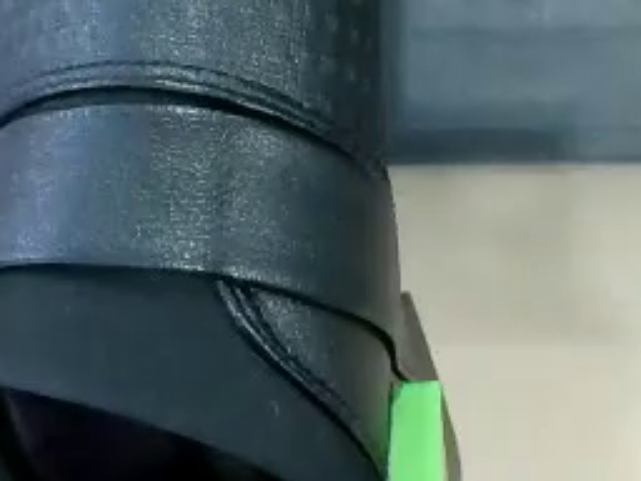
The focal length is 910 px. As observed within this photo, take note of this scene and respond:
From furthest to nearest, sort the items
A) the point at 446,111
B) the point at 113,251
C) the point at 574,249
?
the point at 574,249
the point at 446,111
the point at 113,251

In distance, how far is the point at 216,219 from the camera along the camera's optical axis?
11.0cm

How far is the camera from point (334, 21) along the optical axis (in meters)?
0.124

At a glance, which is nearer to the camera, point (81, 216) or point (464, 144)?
point (81, 216)

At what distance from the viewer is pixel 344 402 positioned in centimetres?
11.6

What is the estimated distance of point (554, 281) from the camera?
33.5cm

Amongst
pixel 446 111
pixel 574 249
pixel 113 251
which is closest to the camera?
pixel 113 251

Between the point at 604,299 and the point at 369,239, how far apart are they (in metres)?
0.231

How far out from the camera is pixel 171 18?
0.115m

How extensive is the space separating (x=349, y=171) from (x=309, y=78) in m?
0.014

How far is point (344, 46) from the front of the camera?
0.125m

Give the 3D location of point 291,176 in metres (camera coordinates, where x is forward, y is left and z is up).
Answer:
(0.116, 0.004, 0.008)

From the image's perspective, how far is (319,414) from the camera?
0.113 meters

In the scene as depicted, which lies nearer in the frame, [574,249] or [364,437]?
[364,437]

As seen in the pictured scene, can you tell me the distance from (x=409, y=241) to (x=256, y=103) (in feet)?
0.768

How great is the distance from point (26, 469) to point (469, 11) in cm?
19.4

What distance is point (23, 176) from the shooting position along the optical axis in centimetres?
11.4

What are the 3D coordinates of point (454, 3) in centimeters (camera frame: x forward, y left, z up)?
(26.8, -4.0, 7.2)

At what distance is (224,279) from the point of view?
11.0cm

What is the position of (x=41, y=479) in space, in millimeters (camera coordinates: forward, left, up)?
(133, 43, -37)

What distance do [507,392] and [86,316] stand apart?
25.6 centimetres

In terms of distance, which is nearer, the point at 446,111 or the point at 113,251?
the point at 113,251
